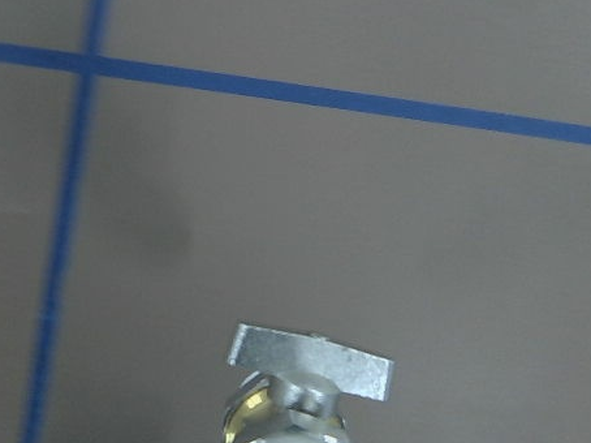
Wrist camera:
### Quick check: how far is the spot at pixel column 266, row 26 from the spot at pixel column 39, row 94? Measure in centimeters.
12.5 cm

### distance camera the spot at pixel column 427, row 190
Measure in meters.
0.337 m

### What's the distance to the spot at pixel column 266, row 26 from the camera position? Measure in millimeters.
319 mm

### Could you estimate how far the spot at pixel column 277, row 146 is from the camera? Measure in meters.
0.326 m

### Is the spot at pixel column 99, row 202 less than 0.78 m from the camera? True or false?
true

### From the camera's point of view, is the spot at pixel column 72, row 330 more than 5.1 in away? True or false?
true

